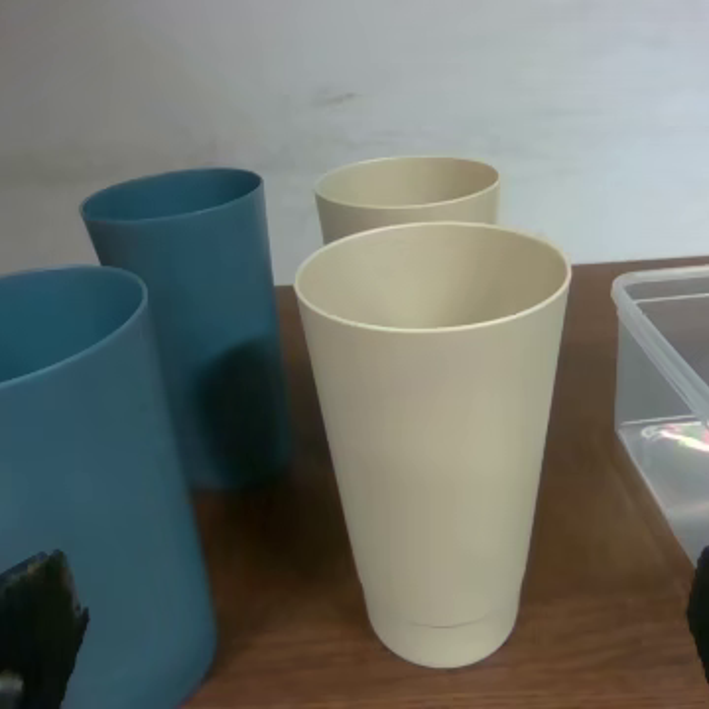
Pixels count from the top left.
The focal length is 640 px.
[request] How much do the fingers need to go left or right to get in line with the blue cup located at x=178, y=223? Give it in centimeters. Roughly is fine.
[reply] 9 to the left
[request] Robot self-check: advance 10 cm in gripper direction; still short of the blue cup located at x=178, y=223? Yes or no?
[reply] Yes.
